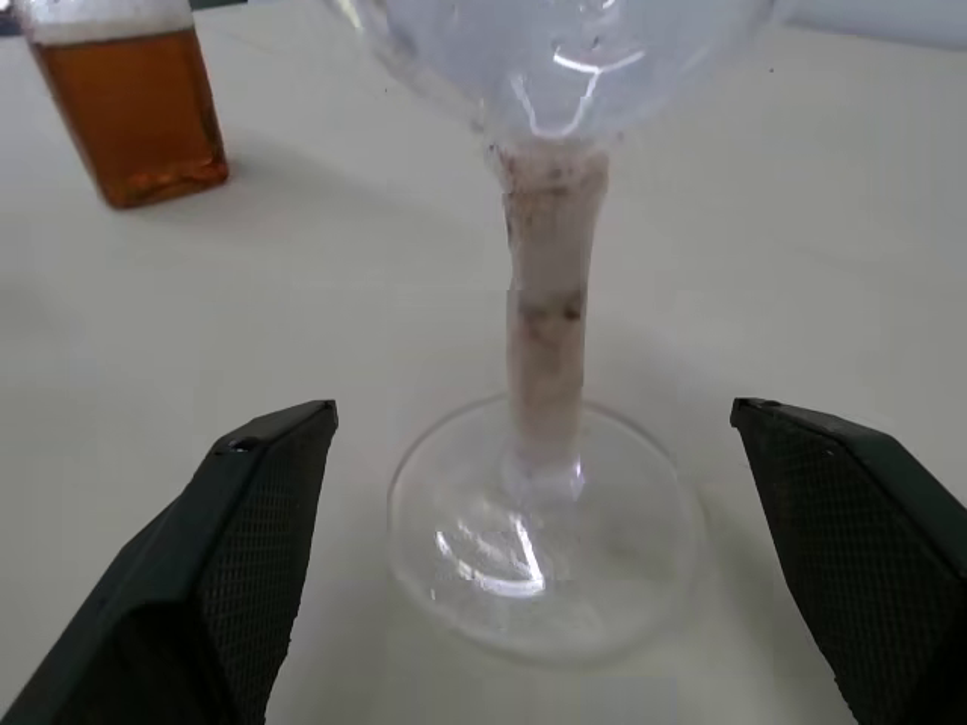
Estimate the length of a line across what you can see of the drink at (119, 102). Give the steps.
True size: about 5.6 cm
Edges: (62, 116), (207, 82)
Size in the image = sqrt((207 - 62)^2 + (116 - 82)^2) = 149 px
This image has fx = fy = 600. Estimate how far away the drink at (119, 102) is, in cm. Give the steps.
Depth = focal length * true size / size in the image = 600 * 5.6 / 149 = 22.6 cm
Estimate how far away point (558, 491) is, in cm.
13.0
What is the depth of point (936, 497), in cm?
6.4
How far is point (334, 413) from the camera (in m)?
0.100
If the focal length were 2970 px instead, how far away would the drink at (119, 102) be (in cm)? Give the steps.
Depth = focal length * true size / size in the image = 2970 * 5.6 / 149 = 111.6 cm
